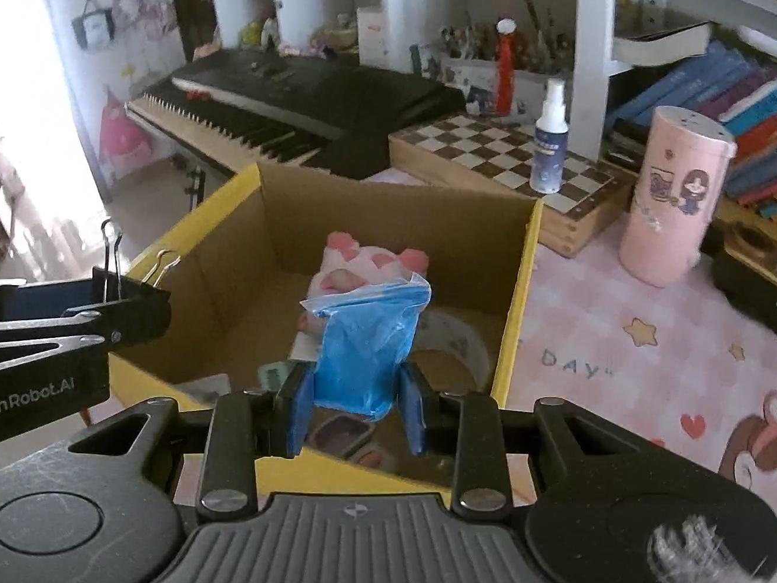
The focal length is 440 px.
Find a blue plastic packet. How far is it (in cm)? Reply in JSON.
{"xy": [370, 322], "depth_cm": 14.2}
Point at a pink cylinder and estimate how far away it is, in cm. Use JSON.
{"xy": [690, 149], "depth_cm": 27.6}
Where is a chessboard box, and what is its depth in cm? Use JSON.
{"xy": [445, 152], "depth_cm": 50.8}
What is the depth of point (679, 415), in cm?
25.3
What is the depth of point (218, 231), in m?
0.33
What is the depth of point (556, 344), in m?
0.33
